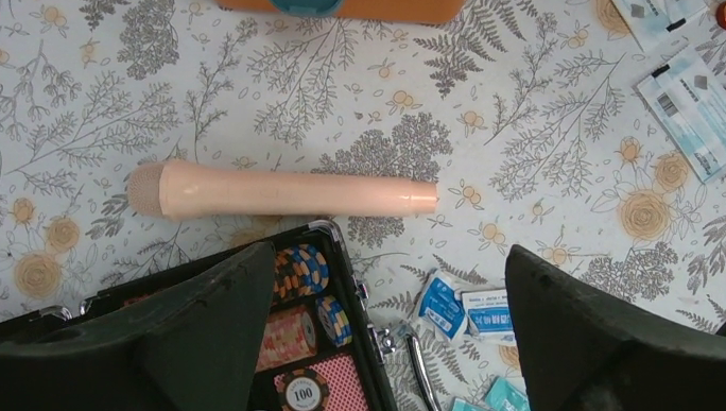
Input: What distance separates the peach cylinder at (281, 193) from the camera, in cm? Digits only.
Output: 34.8
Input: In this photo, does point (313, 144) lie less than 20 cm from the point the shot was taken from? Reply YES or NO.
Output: NO.
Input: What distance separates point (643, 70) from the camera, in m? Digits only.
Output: 0.356
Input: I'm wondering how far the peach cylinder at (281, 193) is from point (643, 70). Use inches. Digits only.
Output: 12.2
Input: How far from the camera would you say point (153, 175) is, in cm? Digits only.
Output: 34.6
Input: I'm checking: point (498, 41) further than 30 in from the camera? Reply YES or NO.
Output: NO.
